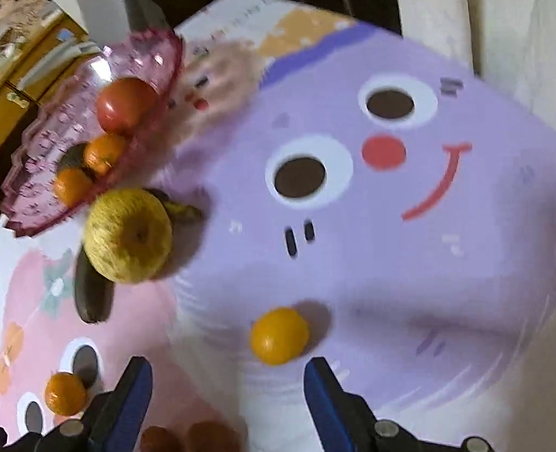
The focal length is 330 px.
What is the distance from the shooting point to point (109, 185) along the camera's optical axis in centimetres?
24.5

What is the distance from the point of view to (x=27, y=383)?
9.95 inches

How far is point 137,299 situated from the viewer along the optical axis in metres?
0.25

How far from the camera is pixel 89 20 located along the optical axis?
64.1 cm

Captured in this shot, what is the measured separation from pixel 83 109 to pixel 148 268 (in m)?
0.29

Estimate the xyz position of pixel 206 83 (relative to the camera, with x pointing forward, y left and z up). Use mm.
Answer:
(338, 73, 161)

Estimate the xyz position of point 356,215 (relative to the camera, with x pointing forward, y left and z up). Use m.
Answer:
(0.218, -0.052, 0.008)

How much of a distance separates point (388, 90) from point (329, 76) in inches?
2.23

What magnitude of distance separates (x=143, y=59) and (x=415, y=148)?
1.028 feet

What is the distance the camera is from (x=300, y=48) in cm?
31.3

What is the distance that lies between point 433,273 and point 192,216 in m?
0.18

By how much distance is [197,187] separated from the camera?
0.27 metres

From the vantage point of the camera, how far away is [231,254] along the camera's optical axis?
0.24 m

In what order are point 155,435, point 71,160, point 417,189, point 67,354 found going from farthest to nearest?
point 71,160 → point 67,354 → point 417,189 → point 155,435

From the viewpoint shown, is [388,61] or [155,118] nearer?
[155,118]

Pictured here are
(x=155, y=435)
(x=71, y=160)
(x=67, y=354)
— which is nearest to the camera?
(x=155, y=435)

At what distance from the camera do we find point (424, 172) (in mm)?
215

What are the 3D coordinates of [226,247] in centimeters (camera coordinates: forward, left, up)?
(24.0, 3.8, -1.6)

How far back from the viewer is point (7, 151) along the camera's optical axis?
1194mm

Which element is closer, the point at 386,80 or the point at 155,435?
the point at 155,435

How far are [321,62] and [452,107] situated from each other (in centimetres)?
13.0

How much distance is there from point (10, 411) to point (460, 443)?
0.45m

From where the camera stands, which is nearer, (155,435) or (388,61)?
(155,435)
